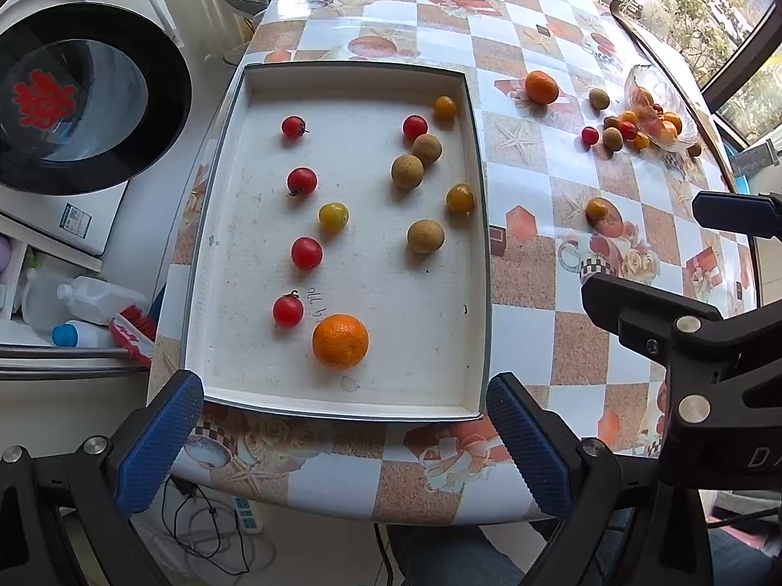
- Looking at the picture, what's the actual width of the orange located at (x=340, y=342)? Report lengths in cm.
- It's about 3.7 cm across.
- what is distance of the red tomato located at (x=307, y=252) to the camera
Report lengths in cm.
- It's about 24.0 cm away.
